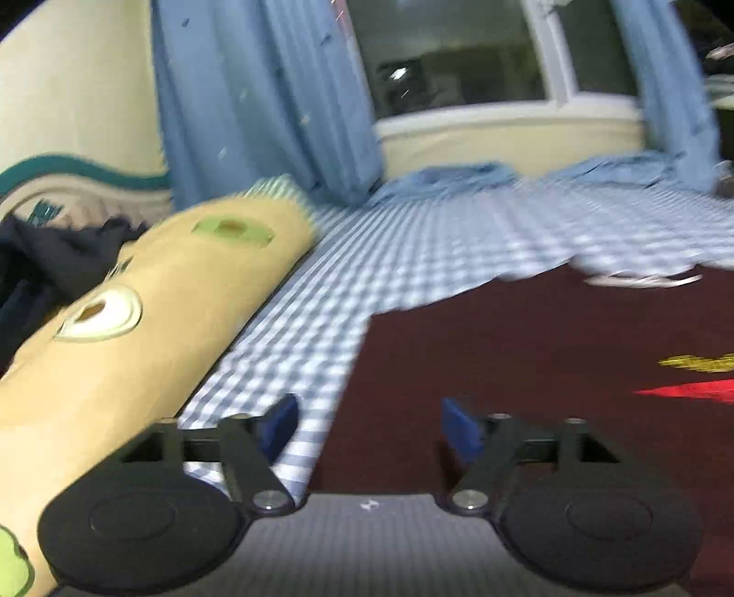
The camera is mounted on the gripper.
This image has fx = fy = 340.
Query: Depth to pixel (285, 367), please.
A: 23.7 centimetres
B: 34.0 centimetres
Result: B: 34.0 centimetres
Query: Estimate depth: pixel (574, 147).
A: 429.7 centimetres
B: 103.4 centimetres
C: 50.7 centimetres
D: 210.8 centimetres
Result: B: 103.4 centimetres
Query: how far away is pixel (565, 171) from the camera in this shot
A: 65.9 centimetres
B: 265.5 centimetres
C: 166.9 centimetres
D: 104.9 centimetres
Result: D: 104.9 centimetres
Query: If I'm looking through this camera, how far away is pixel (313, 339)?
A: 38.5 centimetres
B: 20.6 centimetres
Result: A: 38.5 centimetres
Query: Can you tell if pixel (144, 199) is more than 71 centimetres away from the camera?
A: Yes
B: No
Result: A: Yes
